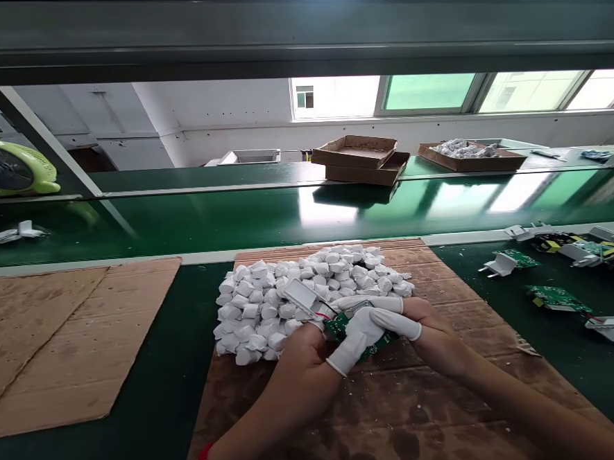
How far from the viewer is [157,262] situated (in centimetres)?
41.8

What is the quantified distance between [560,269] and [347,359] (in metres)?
0.480

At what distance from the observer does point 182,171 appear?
67.36 inches

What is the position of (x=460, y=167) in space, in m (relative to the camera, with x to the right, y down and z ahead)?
(0.624, -0.337, 0.874)

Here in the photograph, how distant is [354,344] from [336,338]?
19mm

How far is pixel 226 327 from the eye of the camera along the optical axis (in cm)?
26.2

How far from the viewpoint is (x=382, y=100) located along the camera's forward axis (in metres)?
1.821

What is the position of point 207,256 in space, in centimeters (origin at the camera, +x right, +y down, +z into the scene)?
(-19.9, 7.1, 43.8)

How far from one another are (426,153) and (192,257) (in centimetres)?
118.3

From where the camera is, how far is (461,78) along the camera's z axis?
1807 millimetres

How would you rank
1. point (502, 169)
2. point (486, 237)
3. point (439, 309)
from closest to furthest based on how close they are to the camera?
point (439, 309) < point (486, 237) < point (502, 169)

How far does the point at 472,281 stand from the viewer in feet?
1.208

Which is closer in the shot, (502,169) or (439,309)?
(439,309)

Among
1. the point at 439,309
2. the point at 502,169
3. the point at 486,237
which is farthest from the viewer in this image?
the point at 502,169

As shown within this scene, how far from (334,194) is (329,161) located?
0.157 meters

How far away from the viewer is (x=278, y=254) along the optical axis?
0.436 m

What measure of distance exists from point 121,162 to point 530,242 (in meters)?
2.360

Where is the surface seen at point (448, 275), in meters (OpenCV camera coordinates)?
(0.240, 0.102, 0.377)

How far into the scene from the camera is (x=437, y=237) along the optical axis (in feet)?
1.563

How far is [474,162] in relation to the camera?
2.813ft

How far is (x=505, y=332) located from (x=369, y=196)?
23.50 inches
